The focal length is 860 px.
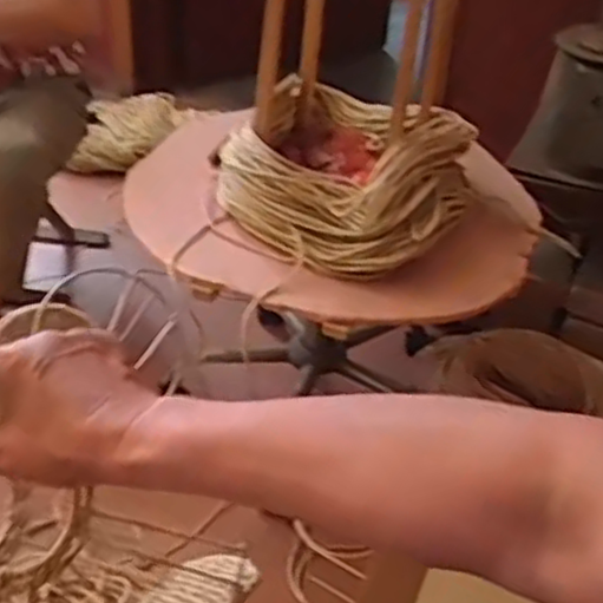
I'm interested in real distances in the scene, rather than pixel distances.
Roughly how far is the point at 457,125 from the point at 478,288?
234mm

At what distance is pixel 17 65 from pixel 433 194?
754 millimetres

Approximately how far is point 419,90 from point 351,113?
4.98 inches

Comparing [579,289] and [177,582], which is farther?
[579,289]

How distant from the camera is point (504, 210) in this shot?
45.16 inches

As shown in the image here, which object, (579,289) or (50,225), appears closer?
(579,289)

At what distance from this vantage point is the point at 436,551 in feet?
1.397

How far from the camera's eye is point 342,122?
1.231 meters

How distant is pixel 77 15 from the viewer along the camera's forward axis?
1322 millimetres

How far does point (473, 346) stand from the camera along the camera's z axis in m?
1.254

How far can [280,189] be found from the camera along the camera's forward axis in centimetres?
102.9

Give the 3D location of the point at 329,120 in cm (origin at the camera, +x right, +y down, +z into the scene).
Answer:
(4.0, -25.8, 122.2)

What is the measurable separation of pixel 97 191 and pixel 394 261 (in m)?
1.017

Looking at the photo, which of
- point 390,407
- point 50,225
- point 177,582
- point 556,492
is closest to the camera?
point 556,492

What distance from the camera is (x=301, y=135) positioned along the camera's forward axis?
120.4 centimetres

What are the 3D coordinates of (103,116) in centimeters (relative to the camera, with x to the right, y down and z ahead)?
(-47.8, -44.7, 205.0)

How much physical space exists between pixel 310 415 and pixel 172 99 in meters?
1.687

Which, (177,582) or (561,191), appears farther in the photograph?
(561,191)

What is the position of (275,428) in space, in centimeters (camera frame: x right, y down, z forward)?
(-1.4, 6.8, 46.0)

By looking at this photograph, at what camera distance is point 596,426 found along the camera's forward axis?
15.98 inches

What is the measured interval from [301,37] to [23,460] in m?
0.801

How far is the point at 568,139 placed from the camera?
4.358ft

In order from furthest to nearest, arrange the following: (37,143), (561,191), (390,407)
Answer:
(561,191) → (37,143) → (390,407)
